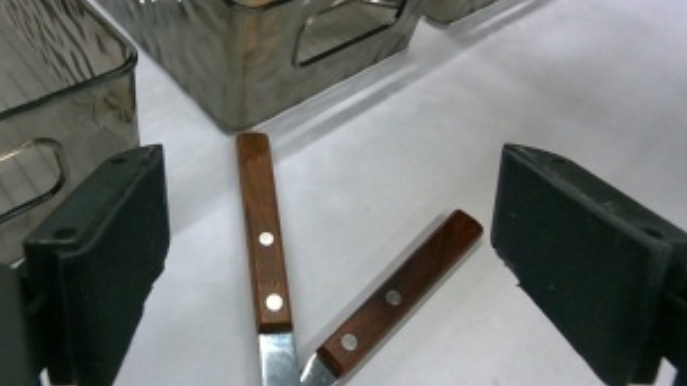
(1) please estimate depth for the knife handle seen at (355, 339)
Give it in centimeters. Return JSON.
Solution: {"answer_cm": 17.9}
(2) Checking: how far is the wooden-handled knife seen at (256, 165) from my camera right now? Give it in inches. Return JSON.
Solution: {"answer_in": 8.9}
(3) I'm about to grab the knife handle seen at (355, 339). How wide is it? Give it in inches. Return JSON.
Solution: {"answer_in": 0.5}
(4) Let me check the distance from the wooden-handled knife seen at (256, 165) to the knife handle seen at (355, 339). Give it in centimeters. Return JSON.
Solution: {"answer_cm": 8.7}
